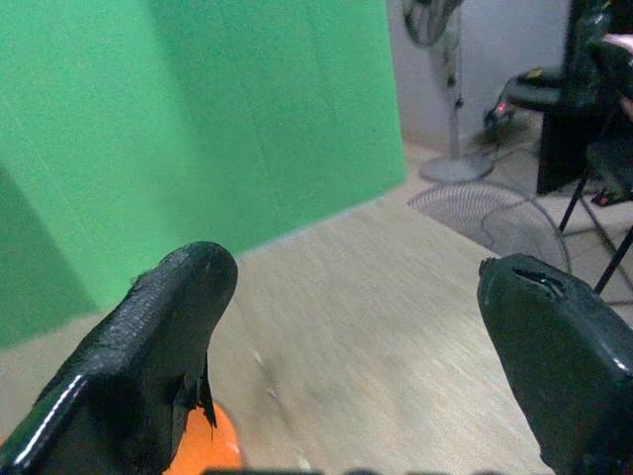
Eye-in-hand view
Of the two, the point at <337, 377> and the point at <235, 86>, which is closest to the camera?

the point at <337, 377>

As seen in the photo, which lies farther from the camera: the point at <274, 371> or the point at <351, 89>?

the point at <351, 89>

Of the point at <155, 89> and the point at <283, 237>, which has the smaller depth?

the point at <155, 89>

